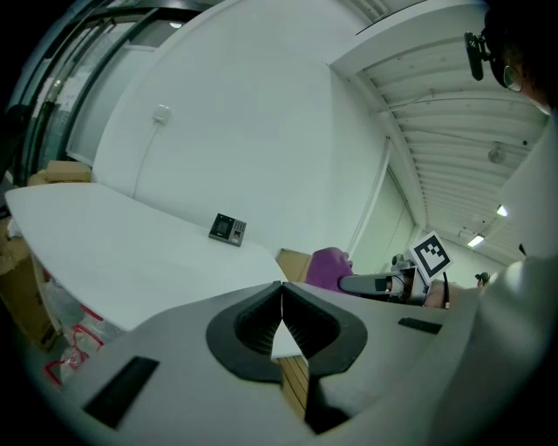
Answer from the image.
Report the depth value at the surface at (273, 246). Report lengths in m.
1.008m.
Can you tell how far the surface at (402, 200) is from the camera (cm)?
224.7cm.
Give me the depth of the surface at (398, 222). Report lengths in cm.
240.1cm.
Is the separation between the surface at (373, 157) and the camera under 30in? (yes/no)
No.
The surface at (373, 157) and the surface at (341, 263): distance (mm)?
1659mm.
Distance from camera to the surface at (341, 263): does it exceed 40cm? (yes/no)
No.
